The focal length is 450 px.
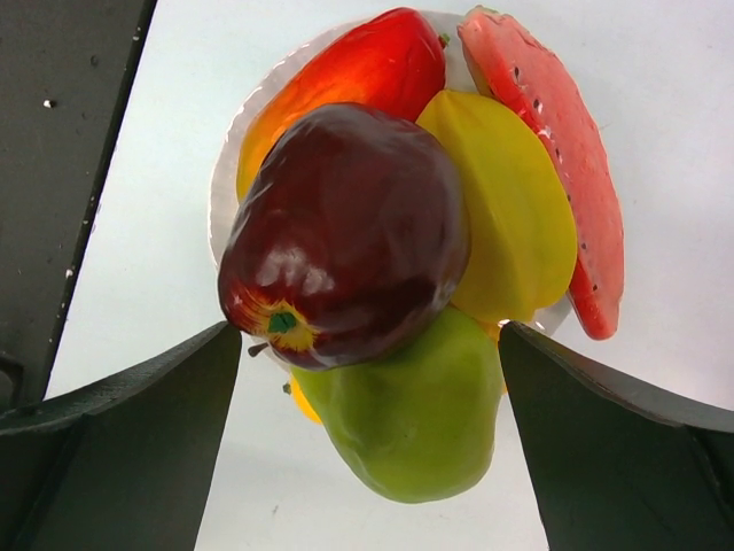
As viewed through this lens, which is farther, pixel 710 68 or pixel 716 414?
pixel 710 68

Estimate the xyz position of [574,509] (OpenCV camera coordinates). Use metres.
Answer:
(0.044, 0.050, 0.096)

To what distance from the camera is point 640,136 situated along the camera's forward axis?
0.907 ft

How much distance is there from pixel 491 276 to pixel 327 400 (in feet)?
0.25

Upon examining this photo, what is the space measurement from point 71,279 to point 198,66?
0.14 m

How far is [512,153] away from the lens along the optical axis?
161mm

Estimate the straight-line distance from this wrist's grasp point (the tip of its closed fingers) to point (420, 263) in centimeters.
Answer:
3.6

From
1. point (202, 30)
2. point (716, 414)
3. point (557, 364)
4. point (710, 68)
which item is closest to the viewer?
point (716, 414)

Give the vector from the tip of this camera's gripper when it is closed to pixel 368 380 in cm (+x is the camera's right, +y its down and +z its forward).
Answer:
(0.0, 1.8, 0.3)

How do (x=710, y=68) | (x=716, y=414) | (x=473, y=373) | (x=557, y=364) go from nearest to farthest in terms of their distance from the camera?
1. (x=716, y=414)
2. (x=557, y=364)
3. (x=473, y=373)
4. (x=710, y=68)

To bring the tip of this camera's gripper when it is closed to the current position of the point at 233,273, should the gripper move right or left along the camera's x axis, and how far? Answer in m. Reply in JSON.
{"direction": "left", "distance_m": 0.036}

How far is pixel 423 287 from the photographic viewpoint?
127 mm

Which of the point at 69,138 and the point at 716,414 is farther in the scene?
the point at 69,138

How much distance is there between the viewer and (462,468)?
0.507ft

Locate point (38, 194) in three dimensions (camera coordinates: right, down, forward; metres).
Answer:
(-0.180, -0.045, 0.240)

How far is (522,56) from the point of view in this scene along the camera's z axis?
16.7 cm

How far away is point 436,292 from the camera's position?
0.434 feet

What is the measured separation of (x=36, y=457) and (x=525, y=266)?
15.0 cm

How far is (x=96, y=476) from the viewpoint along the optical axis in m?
0.07

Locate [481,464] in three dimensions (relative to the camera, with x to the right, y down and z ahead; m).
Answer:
(0.039, 0.066, 0.159)

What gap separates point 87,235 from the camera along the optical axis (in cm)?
25.1

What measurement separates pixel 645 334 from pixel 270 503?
0.969ft

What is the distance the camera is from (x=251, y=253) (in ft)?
0.39

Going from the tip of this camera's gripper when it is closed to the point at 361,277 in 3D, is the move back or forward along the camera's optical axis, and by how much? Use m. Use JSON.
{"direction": "back", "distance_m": 0.033}

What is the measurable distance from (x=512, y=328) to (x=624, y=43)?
0.725 ft

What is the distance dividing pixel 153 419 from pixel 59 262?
21.1cm

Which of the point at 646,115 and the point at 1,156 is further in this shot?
the point at 646,115
